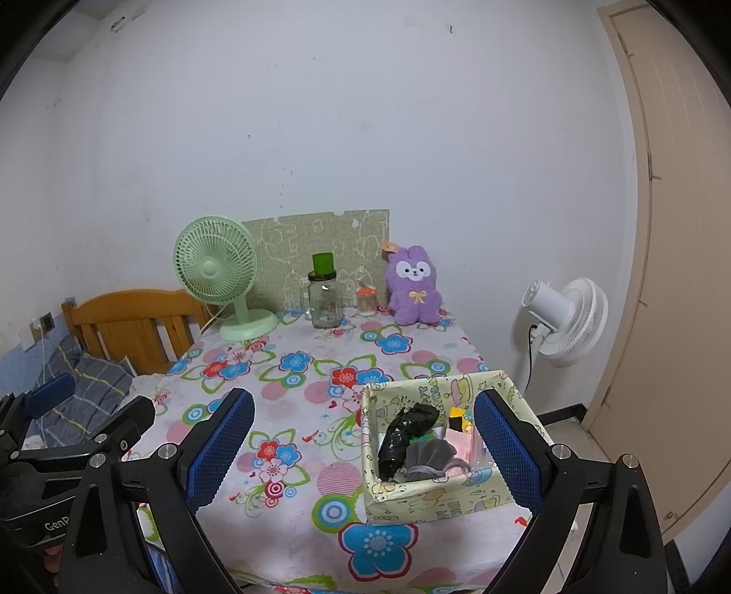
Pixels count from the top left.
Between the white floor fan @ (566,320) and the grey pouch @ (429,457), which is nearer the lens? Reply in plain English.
In this photo, of the grey pouch @ (429,457) and the white floor fan @ (566,320), the one closer to the camera is the grey pouch.
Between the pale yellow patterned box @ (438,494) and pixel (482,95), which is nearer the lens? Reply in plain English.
In this photo, of pixel (482,95) and the pale yellow patterned box @ (438,494), the one closer to the camera is the pale yellow patterned box @ (438,494).
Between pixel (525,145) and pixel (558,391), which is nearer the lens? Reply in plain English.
In this photo, of pixel (558,391) and pixel (525,145), the one closer to the camera is pixel (525,145).
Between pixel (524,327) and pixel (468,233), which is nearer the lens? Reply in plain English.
In this photo, of pixel (468,233) and pixel (524,327), the one closer to the camera is pixel (468,233).
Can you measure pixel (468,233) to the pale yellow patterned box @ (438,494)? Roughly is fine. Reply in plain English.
The direct distance between pixel (468,233) and the pale yellow patterned box @ (438,494) works out to 28 inches.
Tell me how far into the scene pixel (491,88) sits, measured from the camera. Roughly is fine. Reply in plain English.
The camera is separated from pixel (491,88) by 23 inches.
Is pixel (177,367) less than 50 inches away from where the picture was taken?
Yep.
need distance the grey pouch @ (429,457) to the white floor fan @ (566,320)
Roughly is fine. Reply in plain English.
distance from the grey pouch @ (429,457) to the white floor fan @ (566,320) is roughly 26 inches
